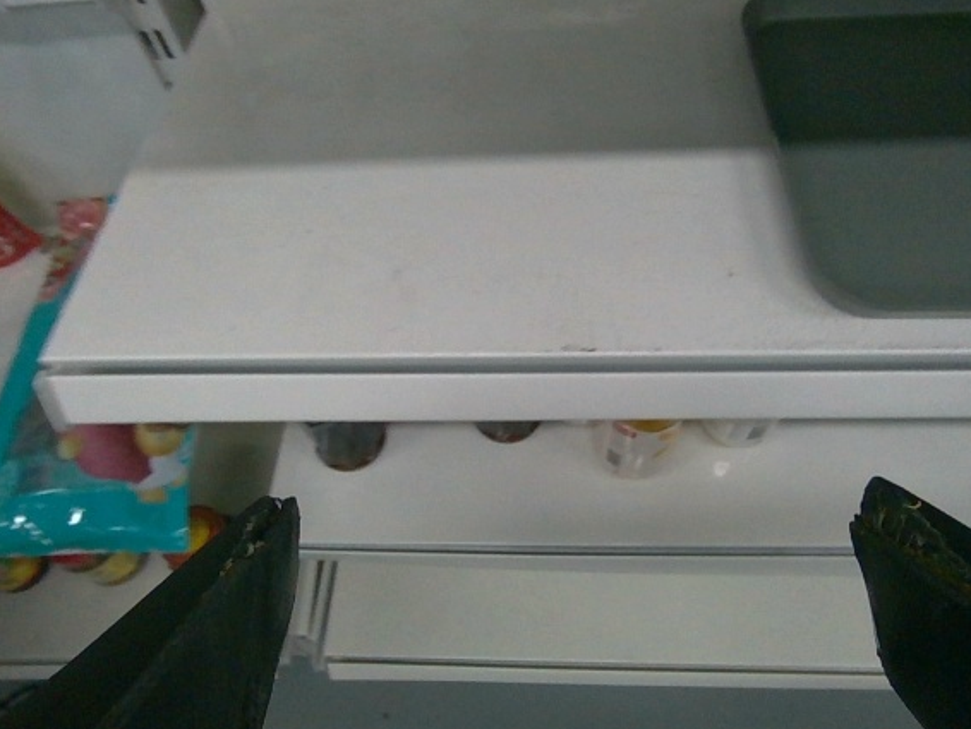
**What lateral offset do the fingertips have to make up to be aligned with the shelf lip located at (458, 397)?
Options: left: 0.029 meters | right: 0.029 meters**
left: 0.029 meters

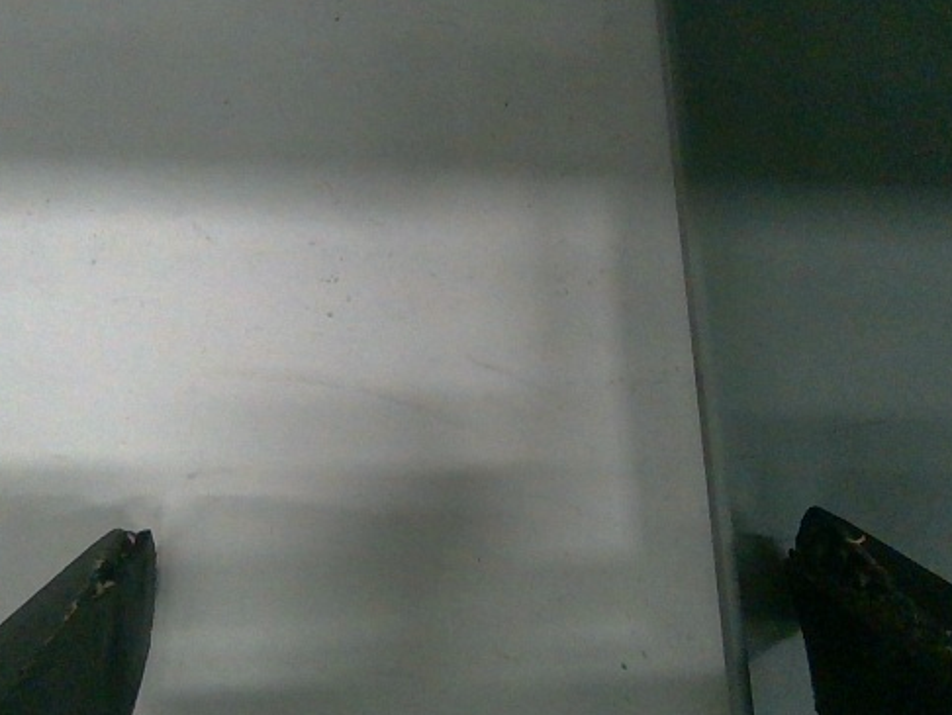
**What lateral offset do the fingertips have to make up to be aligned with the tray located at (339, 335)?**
left: 0.016 meters

